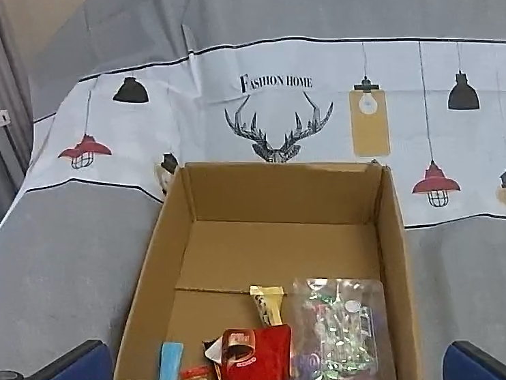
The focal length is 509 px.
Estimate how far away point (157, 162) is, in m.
0.70
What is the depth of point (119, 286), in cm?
52.7
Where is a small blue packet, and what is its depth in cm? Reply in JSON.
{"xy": [170, 361], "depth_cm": 56.4}
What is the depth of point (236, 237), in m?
0.72
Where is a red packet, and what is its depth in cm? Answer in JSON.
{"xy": [257, 358], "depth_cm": 52.7}
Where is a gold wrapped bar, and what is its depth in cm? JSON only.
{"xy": [267, 304], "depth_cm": 59.0}
